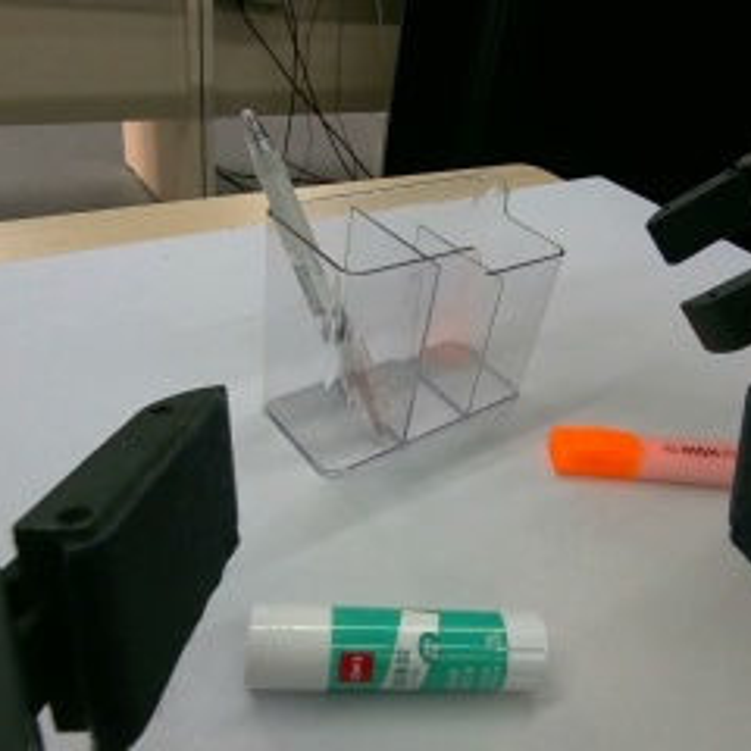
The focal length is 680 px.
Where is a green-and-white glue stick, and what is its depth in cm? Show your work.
Position in the image: (395, 649)
Endpoints: (248, 649), (546, 649)
Apparent size = 546 - 248 = 298 px
Real size ~ 9.4 cm
Distance = focal length * real size / apparent size = 680 * 9.4 / 298 = 21.4 cm
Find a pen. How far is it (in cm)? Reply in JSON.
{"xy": [308, 267], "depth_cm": 25.7}
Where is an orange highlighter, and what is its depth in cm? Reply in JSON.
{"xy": [646, 455], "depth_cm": 32.5}
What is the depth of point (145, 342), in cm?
35.4
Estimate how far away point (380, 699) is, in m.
0.222
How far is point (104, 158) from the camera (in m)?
2.233
